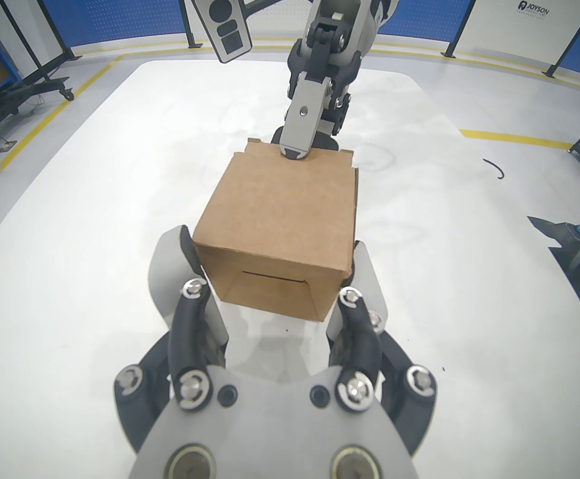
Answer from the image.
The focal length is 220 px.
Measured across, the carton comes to 3 inches.
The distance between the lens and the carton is 5 inches.
